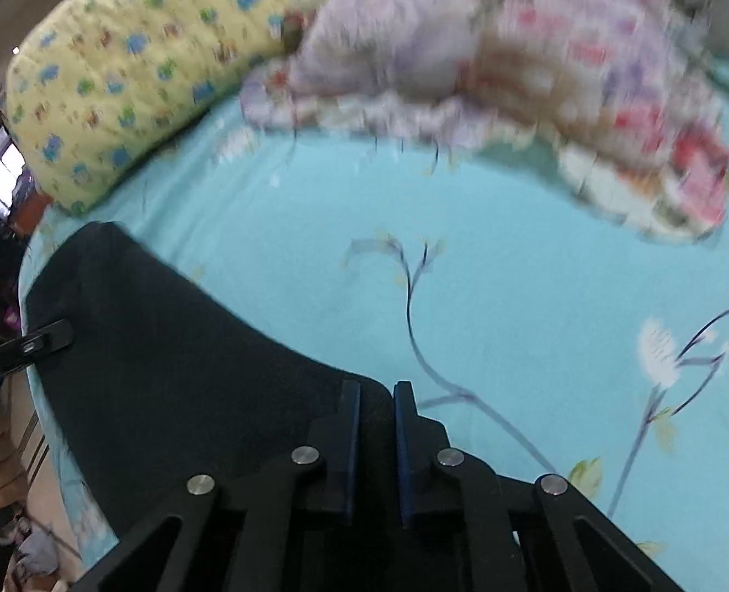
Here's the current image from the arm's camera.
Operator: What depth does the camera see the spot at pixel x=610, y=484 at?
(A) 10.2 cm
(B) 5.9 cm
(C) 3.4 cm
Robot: A
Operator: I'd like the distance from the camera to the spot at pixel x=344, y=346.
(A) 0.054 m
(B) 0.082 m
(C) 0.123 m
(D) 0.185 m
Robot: D
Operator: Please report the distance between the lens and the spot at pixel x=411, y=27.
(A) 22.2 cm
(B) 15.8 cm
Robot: A
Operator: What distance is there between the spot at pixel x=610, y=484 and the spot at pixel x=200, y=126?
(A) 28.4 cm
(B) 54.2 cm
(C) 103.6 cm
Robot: B
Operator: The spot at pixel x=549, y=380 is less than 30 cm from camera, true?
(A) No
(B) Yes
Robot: B
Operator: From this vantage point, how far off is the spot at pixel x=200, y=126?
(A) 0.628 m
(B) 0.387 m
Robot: B
